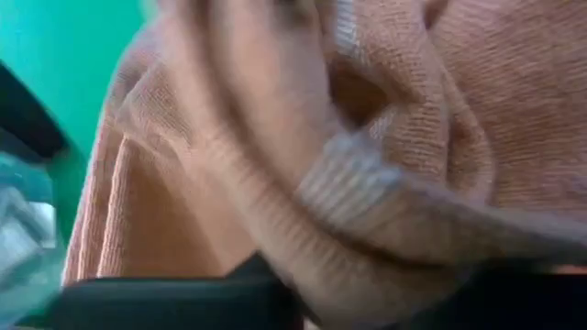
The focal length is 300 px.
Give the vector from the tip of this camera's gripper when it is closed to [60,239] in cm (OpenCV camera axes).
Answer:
(-25.8, 5.6, 20.0)

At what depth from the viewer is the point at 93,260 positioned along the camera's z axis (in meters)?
0.099

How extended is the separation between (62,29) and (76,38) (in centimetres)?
1.7

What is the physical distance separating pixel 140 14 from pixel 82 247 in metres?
0.257

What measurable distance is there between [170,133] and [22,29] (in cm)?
32.7

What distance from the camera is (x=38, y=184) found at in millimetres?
293

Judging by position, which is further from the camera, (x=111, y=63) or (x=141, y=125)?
(x=111, y=63)

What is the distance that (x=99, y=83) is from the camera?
0.290 metres

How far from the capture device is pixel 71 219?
319 millimetres

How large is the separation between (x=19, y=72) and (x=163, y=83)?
12.70 inches

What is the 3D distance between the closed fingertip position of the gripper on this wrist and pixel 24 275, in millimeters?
319

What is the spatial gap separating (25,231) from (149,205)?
0.265m

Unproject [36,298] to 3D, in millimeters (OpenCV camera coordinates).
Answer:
(-251, 125, 283)

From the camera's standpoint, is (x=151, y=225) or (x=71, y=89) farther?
(x=71, y=89)

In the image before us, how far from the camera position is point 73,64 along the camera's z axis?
0.959ft

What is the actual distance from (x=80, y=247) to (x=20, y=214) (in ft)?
0.832

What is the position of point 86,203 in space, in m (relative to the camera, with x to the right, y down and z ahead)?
(-0.073, 0.012, 0.103)

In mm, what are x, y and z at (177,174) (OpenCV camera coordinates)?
(-44, 2, 111)

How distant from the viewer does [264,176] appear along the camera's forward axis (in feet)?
0.209

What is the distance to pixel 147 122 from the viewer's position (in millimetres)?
104

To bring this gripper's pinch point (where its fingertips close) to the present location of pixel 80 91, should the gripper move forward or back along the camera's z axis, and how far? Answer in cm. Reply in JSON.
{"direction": "forward", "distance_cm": 18.5}

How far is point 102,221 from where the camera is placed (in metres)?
0.102

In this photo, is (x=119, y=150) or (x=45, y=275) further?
(x=45, y=275)

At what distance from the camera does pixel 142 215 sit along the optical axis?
0.107 meters

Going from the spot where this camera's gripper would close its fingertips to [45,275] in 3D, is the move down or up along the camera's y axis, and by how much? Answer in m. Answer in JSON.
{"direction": "down", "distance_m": 0.087}
